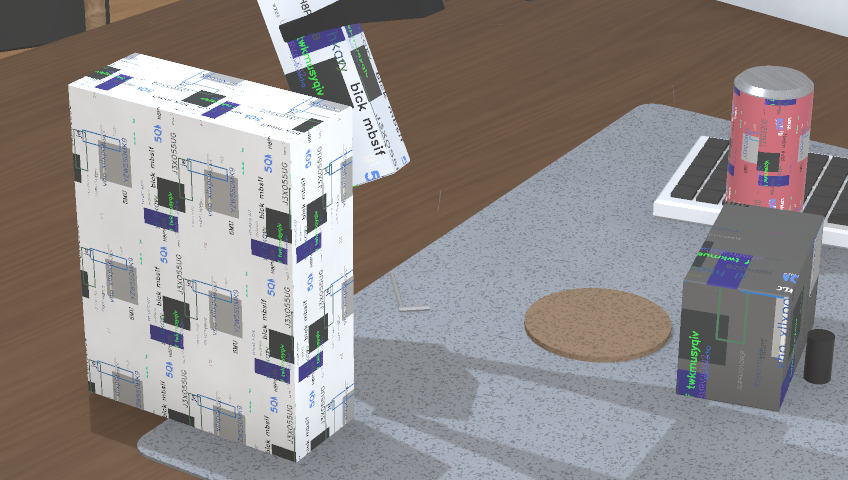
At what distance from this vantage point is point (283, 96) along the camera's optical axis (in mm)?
1234

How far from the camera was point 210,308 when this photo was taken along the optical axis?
4.116 feet

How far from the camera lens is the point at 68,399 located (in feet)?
4.372

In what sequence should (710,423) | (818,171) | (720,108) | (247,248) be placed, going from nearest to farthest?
(247,248) → (710,423) → (818,171) → (720,108)

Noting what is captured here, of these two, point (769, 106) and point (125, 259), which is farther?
point (769, 106)

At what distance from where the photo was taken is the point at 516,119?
1738 mm

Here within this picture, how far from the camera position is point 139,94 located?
1235 mm

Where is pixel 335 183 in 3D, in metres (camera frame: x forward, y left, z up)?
(1.227, 0.050, 0.032)

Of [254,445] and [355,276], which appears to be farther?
[355,276]

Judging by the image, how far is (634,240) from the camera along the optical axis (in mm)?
1536

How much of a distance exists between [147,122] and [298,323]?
0.464 ft

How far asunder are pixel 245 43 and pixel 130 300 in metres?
0.634

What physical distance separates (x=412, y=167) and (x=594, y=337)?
30.4cm

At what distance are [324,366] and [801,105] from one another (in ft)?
1.276

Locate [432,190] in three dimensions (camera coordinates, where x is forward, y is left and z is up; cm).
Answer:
(161.4, -0.6, 3.7)

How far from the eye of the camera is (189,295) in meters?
1.260

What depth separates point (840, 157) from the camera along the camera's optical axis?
1628 mm

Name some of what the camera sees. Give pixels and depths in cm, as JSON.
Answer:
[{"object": "cap", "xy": [819, 356], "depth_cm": 134.4}, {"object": "hex key", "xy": [399, 299], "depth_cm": 144.5}]
